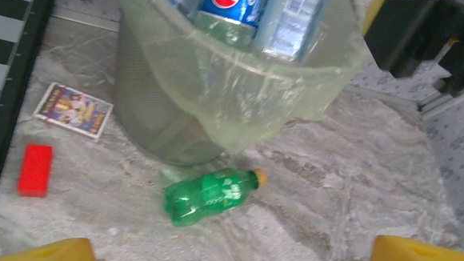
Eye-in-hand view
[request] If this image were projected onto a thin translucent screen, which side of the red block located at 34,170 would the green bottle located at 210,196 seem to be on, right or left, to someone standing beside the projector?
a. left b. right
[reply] b
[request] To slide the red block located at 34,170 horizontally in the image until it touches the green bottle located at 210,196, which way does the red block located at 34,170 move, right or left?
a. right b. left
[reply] a
